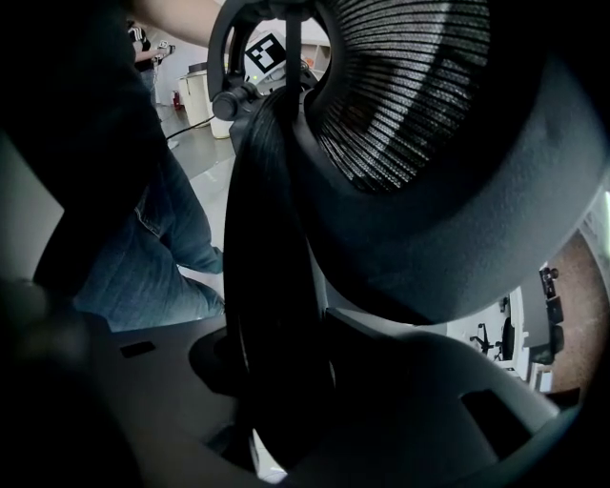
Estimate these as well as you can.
Question: How much distance separates the camera from the spot at pixel (x=209, y=278)?
Answer: 94.8 cm

